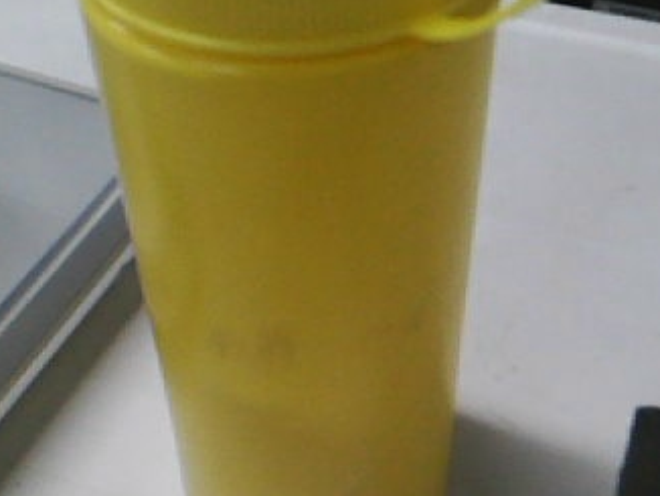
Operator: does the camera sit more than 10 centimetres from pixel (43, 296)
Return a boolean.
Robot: True
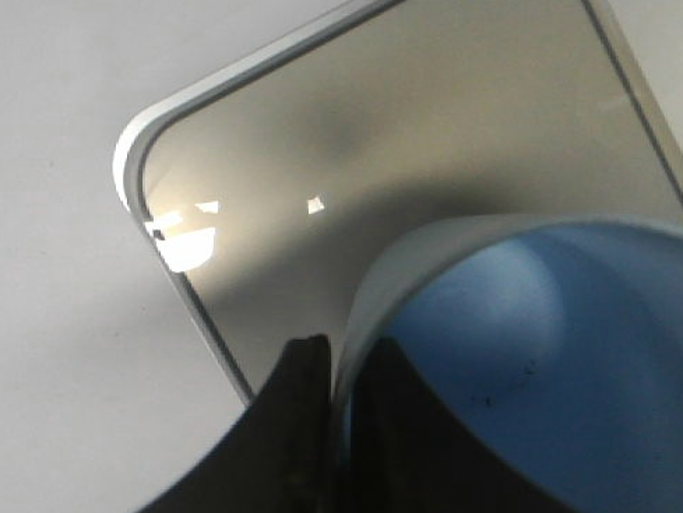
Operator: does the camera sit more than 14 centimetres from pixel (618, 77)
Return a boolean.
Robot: True
